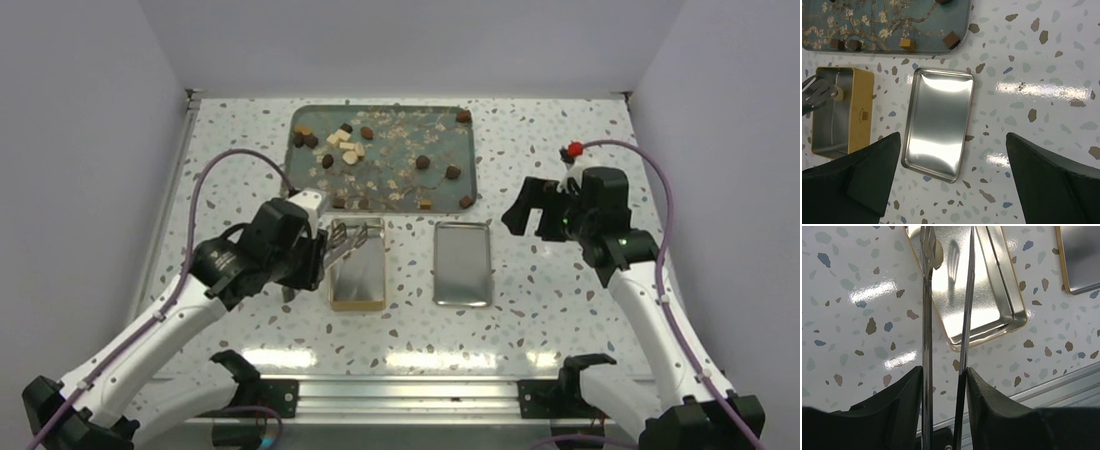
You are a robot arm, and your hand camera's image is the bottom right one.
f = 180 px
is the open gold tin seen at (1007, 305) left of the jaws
no
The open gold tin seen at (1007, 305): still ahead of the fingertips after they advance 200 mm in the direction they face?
no
